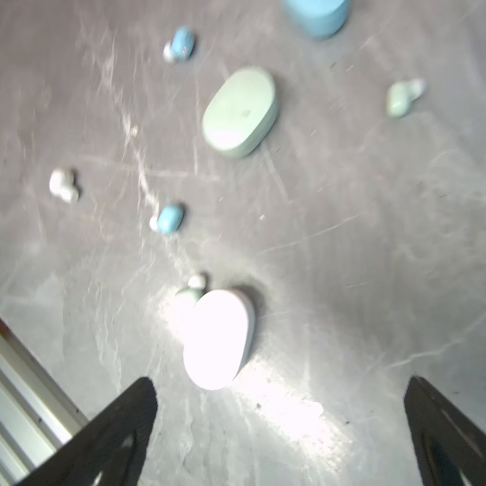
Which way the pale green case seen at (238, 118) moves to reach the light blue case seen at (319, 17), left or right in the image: right.
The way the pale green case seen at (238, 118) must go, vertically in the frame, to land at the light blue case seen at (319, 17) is up.
